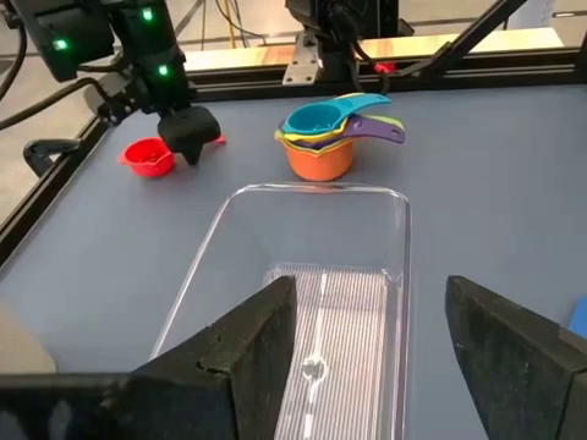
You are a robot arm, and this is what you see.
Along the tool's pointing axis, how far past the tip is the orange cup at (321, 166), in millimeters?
The remaining forward travel before the fingers are even with the orange cup at (321, 166) is 346 millimeters.
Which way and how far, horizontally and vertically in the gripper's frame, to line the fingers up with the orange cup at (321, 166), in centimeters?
In the gripper frame, pointing the fingers straight at the orange cup at (321, 166) calls for a shift of 2.9 centimeters left and 3.7 centimeters down.
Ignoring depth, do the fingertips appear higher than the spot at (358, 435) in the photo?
Yes.
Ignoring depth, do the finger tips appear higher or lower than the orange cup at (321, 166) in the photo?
In the photo, the finger tips appear lower than the orange cup at (321, 166).
